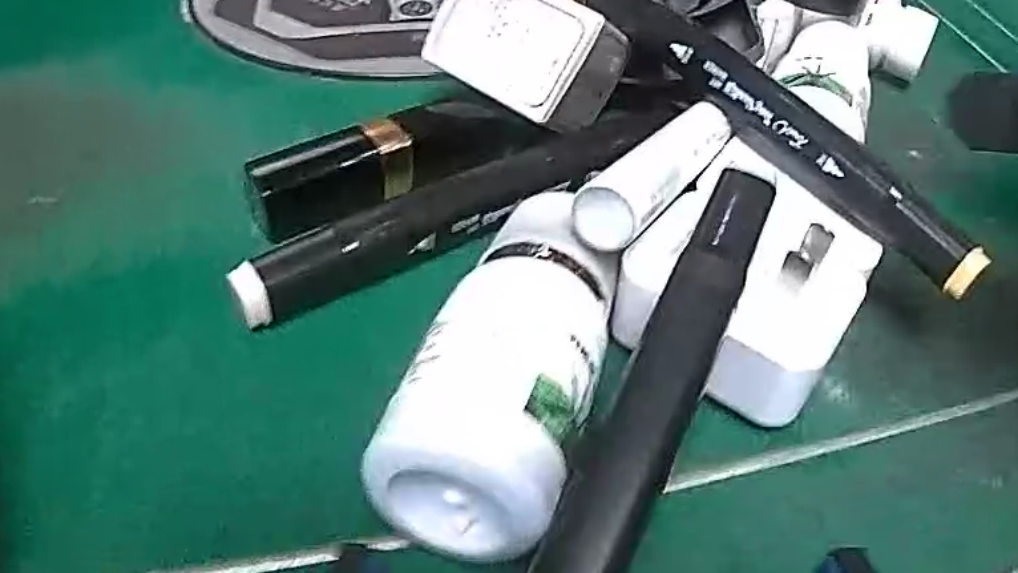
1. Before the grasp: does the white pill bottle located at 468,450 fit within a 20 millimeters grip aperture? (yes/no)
no
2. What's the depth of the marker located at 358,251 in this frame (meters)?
About 0.183 meters.
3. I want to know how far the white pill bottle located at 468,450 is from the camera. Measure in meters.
Around 0.126 meters.
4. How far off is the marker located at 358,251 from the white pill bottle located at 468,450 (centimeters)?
My estimate is 7.7 centimeters.
